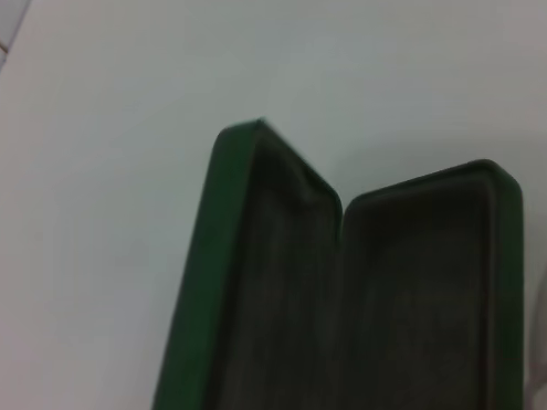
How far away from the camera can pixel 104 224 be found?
33.8 cm

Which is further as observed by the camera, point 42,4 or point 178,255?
point 42,4

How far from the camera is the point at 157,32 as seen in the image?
38.8cm

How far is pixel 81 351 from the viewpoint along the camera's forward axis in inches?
12.18

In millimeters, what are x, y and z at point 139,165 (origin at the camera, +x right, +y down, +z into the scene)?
(-69, -21, 347)

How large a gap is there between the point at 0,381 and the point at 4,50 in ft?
0.71

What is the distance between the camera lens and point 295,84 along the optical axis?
325 mm

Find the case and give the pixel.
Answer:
(366, 323)

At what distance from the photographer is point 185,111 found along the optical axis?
1.153 feet

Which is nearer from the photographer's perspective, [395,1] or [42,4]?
[395,1]

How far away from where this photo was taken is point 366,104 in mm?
298

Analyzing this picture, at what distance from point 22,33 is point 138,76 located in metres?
0.11

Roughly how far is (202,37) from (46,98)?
10.5cm

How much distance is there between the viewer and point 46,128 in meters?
0.39

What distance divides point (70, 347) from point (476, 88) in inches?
8.39

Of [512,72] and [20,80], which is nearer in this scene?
[512,72]

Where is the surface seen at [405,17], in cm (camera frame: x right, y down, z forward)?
(5.9, -8.5, 30.9)

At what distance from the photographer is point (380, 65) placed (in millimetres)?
304
